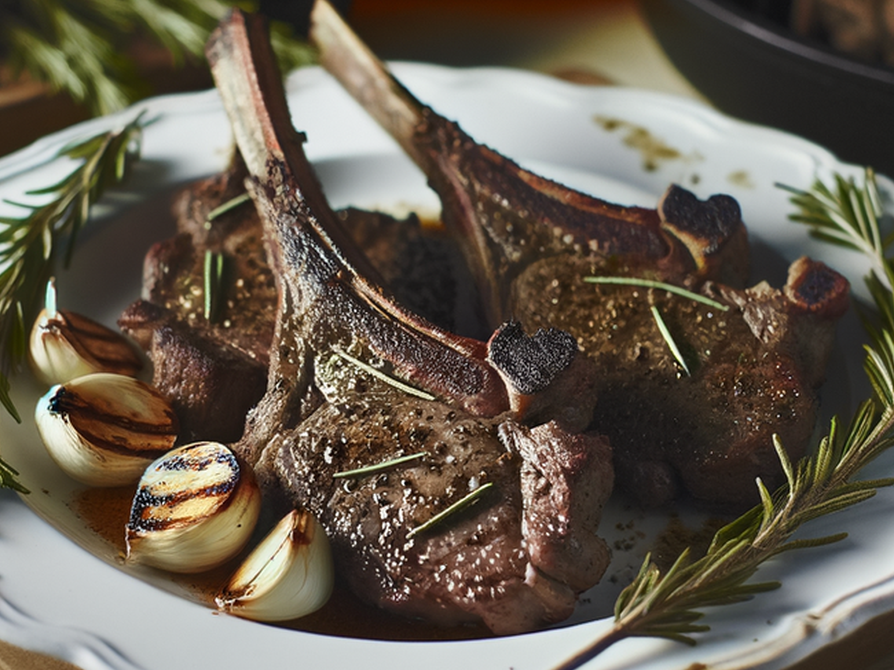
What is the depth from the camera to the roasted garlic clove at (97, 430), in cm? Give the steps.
Edge pixels: (39, 430), (177, 430)
Actual size parallel to the image plane ~ 3.7 cm
Size in the image = 177 - 39 = 138 px
Focal length ~ 3270 px
Depth = focal length * actual size / size in the image = 3270 * 3.7 / 138 = 87.7 cm
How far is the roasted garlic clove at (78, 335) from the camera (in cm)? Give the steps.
Edge pixels: (30, 354), (140, 354)
Actual size parallel to the image plane ~ 3.1 cm
Size in the image = 140 - 30 = 110 px
Depth = focal length * actual size / size in the image = 3270 * 3.1 / 110 = 92.2 cm
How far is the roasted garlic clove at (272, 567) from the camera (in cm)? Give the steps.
Edge pixels: (315, 516), (226, 612)
Actual size parallel to the image plane ~ 3.4 cm
Size in the image = sqrt((315 - 226)**2 + (612 - 516)**2) = 131 px
Depth = focal length * actual size / size in the image = 3270 * 3.4 / 131 = 84.9 cm
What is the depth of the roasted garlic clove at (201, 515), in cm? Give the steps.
Edge pixels: (131, 506), (260, 506)
Actual size parallel to the image plane ~ 3.4 cm
Size in the image = 260 - 131 = 129 px
Depth = focal length * actual size / size in the image = 3270 * 3.4 / 129 = 86.2 cm
